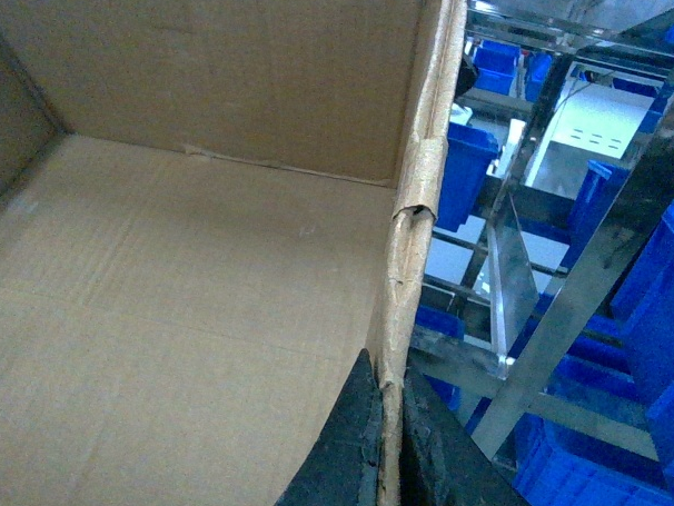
### Tell me the distance from the viewpoint to the box at (178, 296). Measure in inches. Round it. Say it as you would aloud.
twelve inches

### Tell me the distance from the viewpoint to the point at (413, 235). Measure in inches. Round it. Say it as you would aloud.
four inches

### Tell me the distance from the viewpoint to the point at (139, 315). Measure in inches. Round it. Say it as you would aloud.
eleven inches

### Tell me the distance from the viewpoint to the point at (216, 455). Measure in inches. Round it. Say it as you would aloud.
nine inches

### Tell me the distance from the viewpoint to the point at (154, 142). Measure in inches. Round it. Say it as you would aloud.
fourteen inches

### Tell me the distance from the viewpoint to the point at (359, 79). Measure in inches. Round it. Say it as you would aloud.
eleven inches

### Which one is more in the foreground, the point at (662, 298) or the point at (140, 496)?
the point at (140, 496)

### How far are the box at (178, 296) and the point at (154, 142) from each other, in inches? Round it. Say it as you would aloud.
six inches

